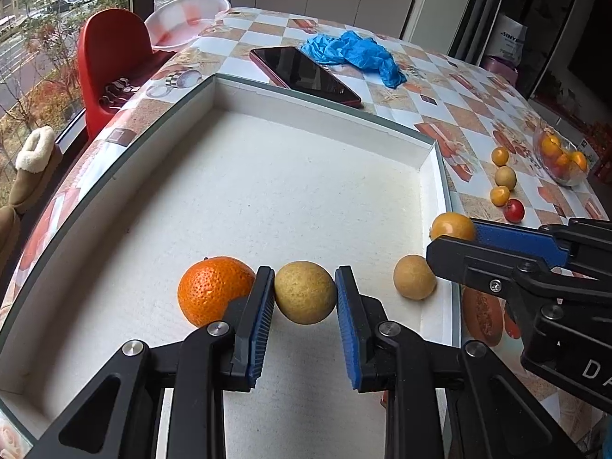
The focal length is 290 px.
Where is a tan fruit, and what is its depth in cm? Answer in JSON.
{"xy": [305, 291], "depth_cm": 10.4}
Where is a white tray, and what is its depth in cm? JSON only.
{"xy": [256, 186], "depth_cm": 19.6}
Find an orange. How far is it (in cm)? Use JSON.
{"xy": [215, 295], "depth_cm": 10.6}
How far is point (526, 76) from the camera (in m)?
1.66
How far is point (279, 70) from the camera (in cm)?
31.3
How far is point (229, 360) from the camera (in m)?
0.07
